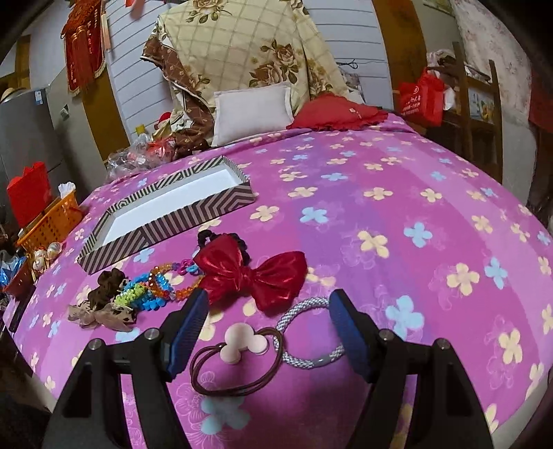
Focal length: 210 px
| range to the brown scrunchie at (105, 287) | 190 millimetres |
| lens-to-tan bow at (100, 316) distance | 168 millimetres |
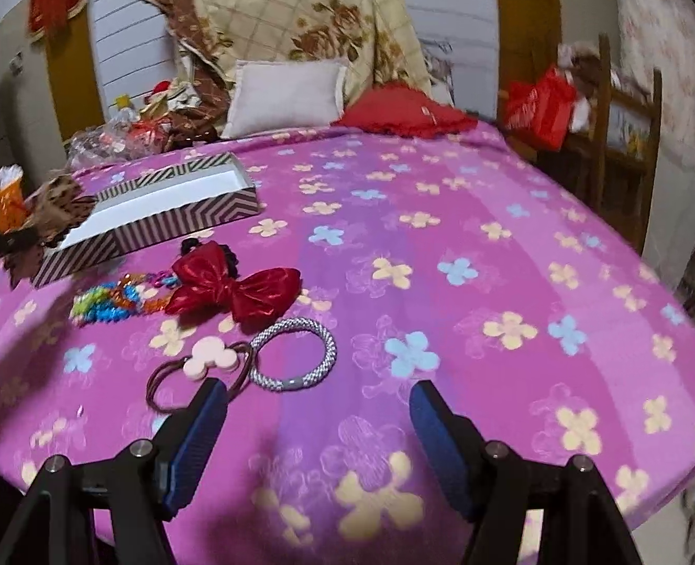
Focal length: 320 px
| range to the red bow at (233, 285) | 229 millimetres |
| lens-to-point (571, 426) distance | 149 millimetres |
